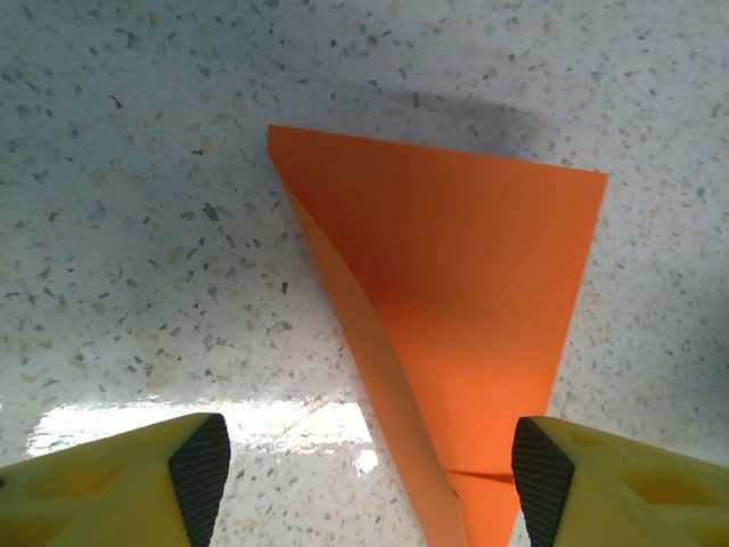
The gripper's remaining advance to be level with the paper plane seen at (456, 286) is 1.7 in.
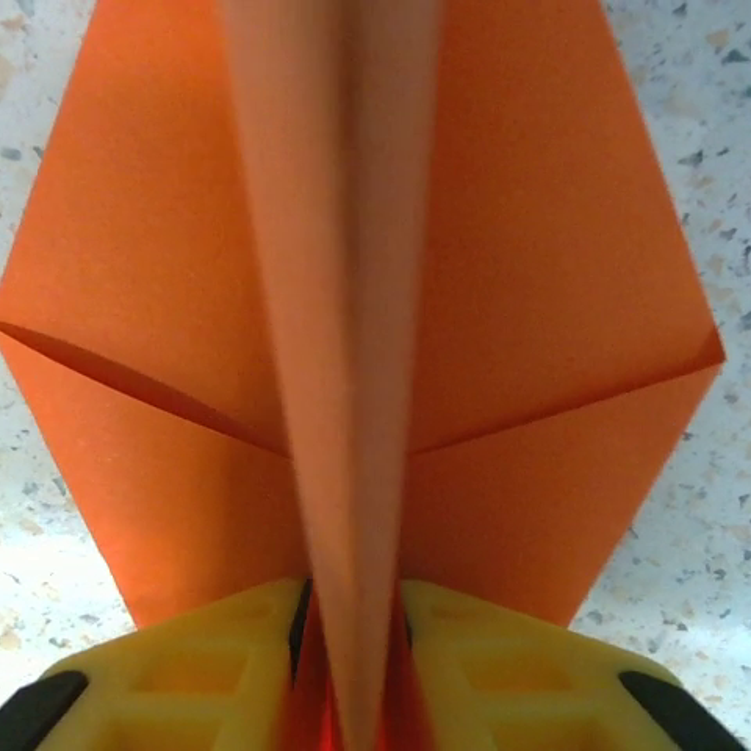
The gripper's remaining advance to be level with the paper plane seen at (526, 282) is 0.5 in.
